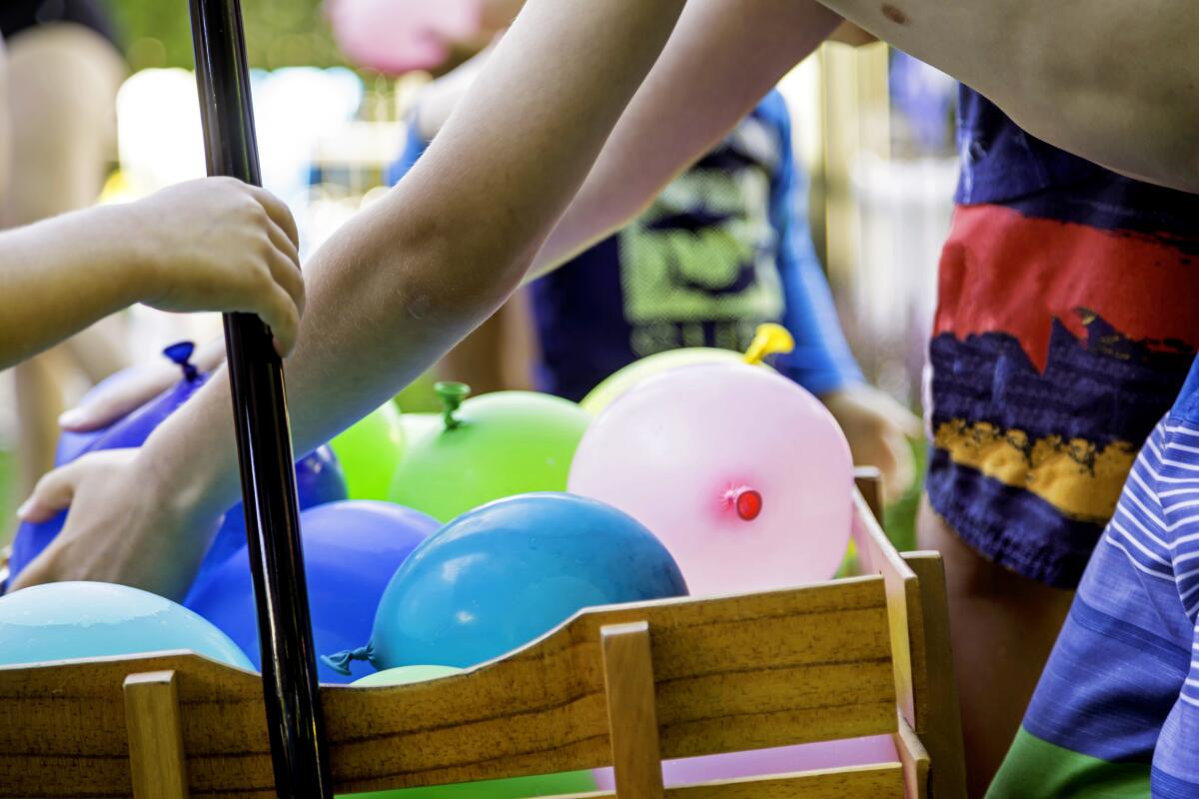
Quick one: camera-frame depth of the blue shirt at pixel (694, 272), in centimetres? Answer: 132.4 cm.
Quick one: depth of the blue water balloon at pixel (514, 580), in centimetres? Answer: 63.6 cm.
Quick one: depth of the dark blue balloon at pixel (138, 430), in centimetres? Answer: 76.8 cm.
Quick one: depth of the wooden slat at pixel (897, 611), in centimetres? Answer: 57.7 cm.
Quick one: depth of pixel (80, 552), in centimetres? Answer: 67.7 cm.
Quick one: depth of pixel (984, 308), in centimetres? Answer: 78.4 cm.
